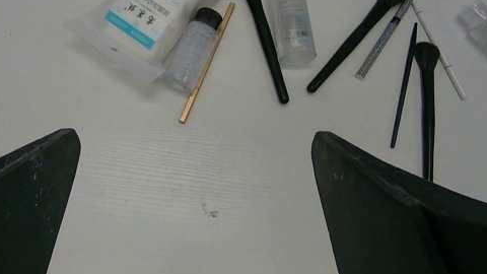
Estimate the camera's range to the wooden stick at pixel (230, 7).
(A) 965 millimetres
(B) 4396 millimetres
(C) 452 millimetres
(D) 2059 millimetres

(C)

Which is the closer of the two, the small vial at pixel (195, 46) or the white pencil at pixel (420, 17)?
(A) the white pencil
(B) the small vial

(B)

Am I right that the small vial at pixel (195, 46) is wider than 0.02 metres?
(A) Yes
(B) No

(A)

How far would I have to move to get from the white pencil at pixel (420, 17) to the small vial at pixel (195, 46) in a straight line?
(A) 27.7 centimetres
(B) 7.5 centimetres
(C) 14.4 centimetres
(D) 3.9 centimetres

(A)

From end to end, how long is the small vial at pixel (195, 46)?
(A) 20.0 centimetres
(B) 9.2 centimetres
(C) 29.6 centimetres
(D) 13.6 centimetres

(B)

